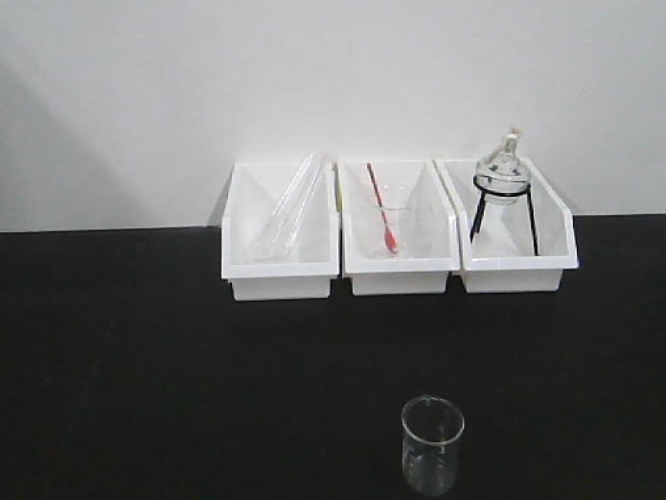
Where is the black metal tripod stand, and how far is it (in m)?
(477, 219), 1.053 m
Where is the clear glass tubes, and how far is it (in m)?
(286, 202), 1.030 m
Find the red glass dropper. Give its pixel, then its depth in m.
(390, 236), 0.985 m
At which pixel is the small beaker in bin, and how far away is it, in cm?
(392, 223), 99.4 cm
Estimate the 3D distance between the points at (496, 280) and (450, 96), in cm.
29.3
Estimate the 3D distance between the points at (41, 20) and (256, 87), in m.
0.317
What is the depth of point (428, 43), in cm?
96.5
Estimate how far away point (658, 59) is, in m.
1.004
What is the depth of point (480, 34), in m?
0.966
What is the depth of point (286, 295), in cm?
87.9
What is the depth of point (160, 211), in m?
1.052
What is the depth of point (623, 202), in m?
1.109
